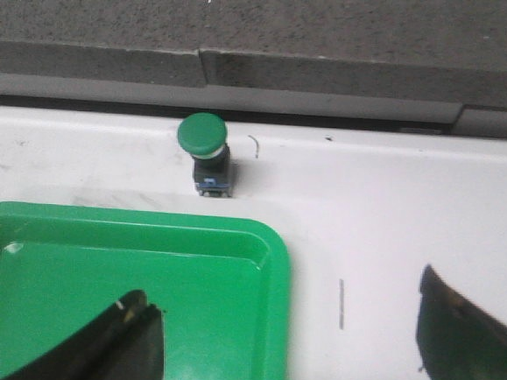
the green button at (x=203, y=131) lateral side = left
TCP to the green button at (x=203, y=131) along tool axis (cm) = 22.0
